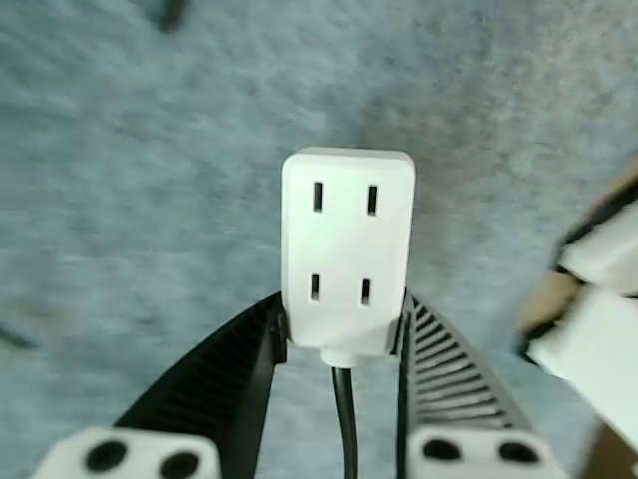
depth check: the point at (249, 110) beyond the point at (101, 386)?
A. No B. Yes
A. No
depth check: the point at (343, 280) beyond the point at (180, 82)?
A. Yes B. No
B. No
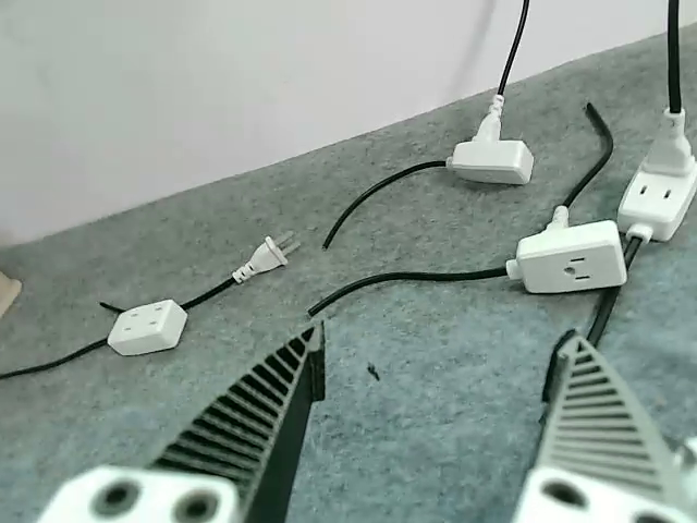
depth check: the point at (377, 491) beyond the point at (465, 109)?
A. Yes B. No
B. No
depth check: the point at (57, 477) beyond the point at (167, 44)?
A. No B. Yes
A. No
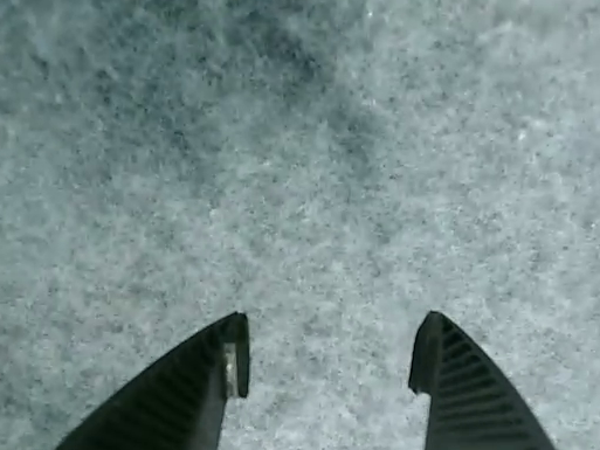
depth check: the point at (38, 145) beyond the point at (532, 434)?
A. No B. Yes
B. Yes
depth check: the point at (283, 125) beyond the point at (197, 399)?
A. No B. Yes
B. Yes
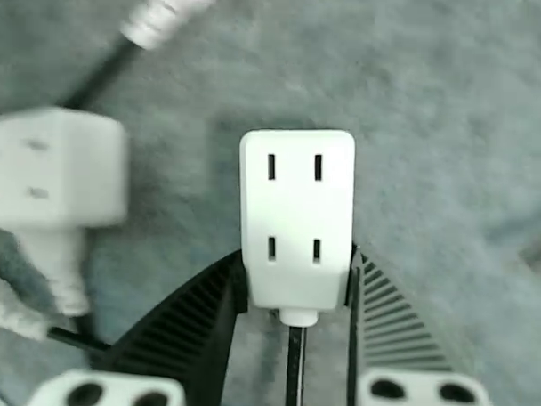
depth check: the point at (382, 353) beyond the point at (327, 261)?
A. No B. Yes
A. No
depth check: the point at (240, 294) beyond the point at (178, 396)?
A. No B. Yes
B. Yes
